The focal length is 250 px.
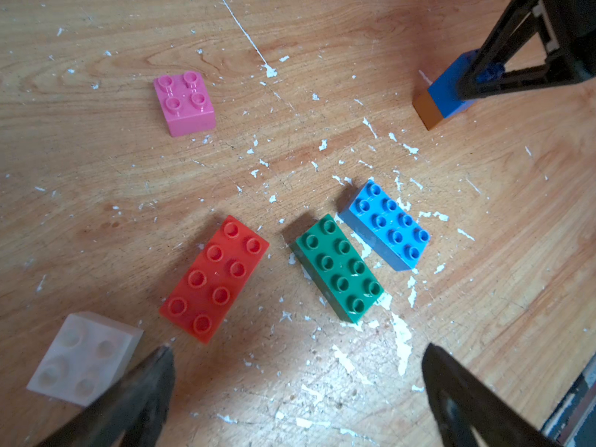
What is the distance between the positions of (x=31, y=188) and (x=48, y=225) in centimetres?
2.4

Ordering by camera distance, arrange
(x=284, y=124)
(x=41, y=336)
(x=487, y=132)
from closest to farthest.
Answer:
(x=41, y=336) → (x=284, y=124) → (x=487, y=132)

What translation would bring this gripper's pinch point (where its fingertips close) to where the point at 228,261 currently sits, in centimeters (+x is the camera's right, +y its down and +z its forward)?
(-4.1, -2.7, 5.5)

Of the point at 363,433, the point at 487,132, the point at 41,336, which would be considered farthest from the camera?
the point at 487,132

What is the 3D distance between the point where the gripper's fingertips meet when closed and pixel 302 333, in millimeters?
79

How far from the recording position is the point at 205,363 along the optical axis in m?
0.153

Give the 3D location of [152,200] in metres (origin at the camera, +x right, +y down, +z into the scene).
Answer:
(-0.097, -0.014, 0.164)

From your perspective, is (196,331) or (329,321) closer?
(196,331)

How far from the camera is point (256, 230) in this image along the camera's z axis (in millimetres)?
180

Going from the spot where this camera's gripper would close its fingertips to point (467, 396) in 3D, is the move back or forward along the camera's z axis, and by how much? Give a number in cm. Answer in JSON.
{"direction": "back", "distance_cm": 2.5}

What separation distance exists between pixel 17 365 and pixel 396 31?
39.5 centimetres

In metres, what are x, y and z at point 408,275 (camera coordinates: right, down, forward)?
(0.090, 0.039, 0.206)

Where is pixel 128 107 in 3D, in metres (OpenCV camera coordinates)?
(-0.120, -0.077, 0.174)

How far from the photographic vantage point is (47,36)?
169mm

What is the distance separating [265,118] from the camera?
20.2cm

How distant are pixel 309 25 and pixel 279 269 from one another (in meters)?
0.221

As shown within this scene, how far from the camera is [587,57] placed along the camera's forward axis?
143mm

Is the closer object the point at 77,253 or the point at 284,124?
the point at 77,253

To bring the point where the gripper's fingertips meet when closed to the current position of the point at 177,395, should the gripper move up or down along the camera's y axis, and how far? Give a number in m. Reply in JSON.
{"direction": "down", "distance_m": 0.044}

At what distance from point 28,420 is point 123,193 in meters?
0.118

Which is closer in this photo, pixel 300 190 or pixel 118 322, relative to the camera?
pixel 118 322

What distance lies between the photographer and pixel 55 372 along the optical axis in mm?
117

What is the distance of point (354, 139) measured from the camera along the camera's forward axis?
0.222 meters

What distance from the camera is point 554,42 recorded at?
157mm

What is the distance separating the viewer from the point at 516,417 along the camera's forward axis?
6.4 cm

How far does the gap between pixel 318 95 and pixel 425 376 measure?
207mm

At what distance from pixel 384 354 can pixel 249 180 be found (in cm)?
15.5
